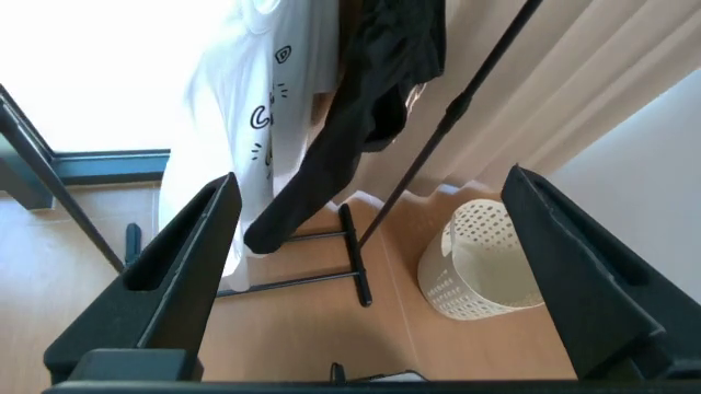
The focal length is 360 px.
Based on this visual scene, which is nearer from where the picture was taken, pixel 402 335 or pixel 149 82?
pixel 149 82

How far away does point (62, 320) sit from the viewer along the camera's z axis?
105.9 cm

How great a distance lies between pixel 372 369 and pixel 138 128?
1121 millimetres

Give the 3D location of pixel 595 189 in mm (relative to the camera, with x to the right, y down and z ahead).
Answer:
(998, -29, 1411)

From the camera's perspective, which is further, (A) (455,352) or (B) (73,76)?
(A) (455,352)

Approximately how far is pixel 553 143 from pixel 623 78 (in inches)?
13.89

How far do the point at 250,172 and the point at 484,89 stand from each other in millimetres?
702

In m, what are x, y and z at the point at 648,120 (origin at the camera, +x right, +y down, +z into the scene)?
(1.044, -0.263, 1.212)

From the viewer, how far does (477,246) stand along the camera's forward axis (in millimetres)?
1471

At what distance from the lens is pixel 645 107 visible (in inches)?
48.20

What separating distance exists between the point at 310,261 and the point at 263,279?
0.607ft

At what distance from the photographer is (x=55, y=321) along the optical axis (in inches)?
41.47

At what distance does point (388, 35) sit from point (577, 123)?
1.230 metres

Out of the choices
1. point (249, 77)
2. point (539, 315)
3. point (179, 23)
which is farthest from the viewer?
point (539, 315)

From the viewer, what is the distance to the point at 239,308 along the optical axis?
1201 mm

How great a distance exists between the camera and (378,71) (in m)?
0.356

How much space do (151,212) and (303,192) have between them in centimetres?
102.4

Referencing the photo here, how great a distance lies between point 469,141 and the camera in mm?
1187

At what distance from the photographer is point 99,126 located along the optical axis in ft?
3.716

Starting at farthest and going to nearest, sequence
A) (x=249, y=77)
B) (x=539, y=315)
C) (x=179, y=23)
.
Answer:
(x=539, y=315) > (x=179, y=23) > (x=249, y=77)

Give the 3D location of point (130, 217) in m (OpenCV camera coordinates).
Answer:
(-0.760, 0.071, 1.258)

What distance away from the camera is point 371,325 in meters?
1.267

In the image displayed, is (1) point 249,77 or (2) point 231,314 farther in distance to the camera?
(2) point 231,314
